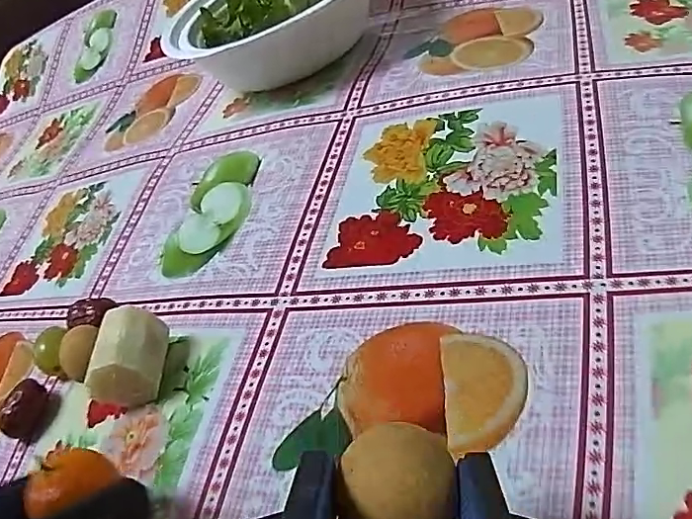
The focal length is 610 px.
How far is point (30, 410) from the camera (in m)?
0.243
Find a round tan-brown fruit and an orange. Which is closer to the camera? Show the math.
Round tan-brown fruit: at (393, 486), depth: about 10.7 cm
Orange: at (481, 371), depth: about 19.4 cm
Depths: 10.7 < 19.4
Answer: round tan-brown fruit
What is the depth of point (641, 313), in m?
0.185
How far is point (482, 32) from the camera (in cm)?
32.8
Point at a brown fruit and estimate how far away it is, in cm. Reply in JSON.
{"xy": [20, 415], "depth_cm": 24.0}
